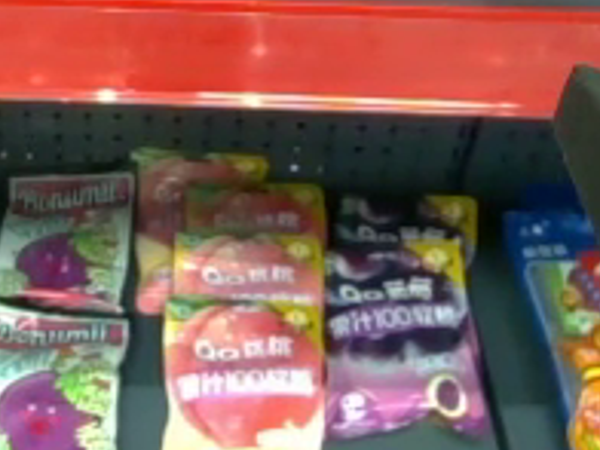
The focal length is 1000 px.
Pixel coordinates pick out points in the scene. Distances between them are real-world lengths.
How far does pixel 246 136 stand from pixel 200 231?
0.10 metres

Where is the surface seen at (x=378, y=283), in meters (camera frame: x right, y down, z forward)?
(0.056, 0.043, 0.797)

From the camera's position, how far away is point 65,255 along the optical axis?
0.78 metres

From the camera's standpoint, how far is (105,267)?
772 mm

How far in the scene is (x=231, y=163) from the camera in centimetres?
84.3

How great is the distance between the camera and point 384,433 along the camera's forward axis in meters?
0.73

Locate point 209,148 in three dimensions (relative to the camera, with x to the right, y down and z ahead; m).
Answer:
(-0.077, -0.064, 0.849)

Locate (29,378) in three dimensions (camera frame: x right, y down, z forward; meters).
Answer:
(-0.190, 0.108, 0.697)

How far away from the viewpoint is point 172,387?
2.344ft

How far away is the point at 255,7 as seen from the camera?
14.39 inches

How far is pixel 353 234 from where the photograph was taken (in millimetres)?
830

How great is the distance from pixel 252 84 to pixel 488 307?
1.581 feet

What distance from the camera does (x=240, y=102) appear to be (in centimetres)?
37.7

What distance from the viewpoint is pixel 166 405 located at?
2.344ft

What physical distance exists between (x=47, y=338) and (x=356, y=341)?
22.5 centimetres
